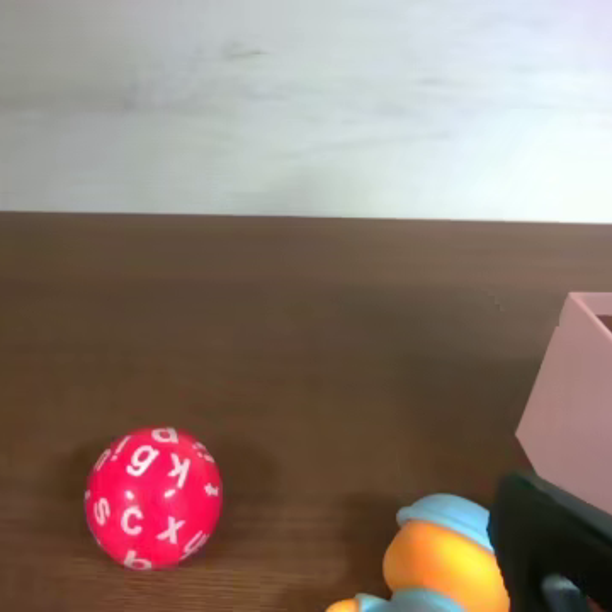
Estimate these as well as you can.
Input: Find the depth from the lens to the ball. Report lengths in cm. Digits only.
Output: 23.0
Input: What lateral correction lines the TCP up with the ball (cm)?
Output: left by 3.2
